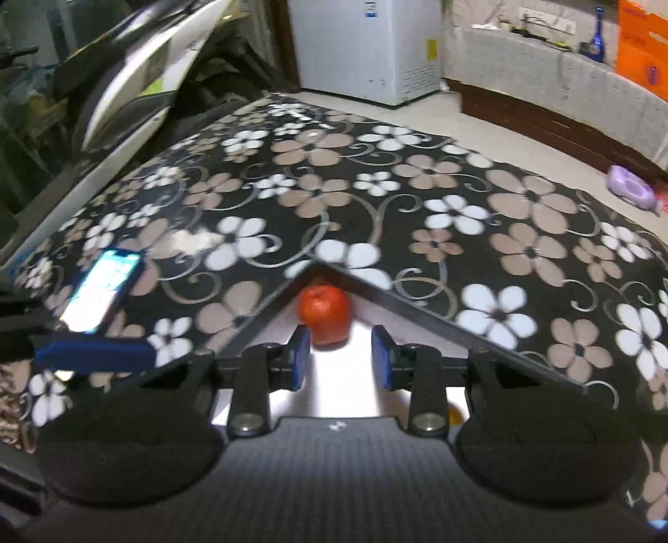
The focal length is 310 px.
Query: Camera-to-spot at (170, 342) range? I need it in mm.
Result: 202
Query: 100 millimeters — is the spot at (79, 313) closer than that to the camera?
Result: No
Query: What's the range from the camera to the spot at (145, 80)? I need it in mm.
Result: 695
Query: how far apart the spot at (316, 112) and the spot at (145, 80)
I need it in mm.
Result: 672
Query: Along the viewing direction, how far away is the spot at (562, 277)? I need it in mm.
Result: 203
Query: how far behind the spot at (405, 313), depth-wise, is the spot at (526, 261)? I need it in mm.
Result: 55
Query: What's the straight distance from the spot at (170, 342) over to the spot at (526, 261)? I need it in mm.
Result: 286
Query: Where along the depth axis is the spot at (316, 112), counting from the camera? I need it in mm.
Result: 464
